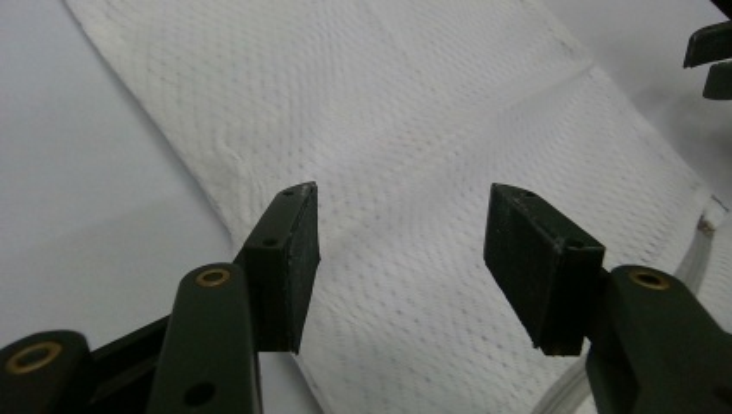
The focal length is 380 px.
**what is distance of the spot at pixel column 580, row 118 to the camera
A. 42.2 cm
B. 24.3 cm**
B.

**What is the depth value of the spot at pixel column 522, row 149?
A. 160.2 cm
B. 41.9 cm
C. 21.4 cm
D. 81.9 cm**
C.

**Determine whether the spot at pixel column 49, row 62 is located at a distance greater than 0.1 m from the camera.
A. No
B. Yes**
B.

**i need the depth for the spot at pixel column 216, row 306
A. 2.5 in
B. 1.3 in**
A.

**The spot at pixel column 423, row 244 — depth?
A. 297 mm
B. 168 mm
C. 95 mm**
B.

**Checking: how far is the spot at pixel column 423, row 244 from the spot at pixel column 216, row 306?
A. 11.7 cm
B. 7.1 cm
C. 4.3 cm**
A.

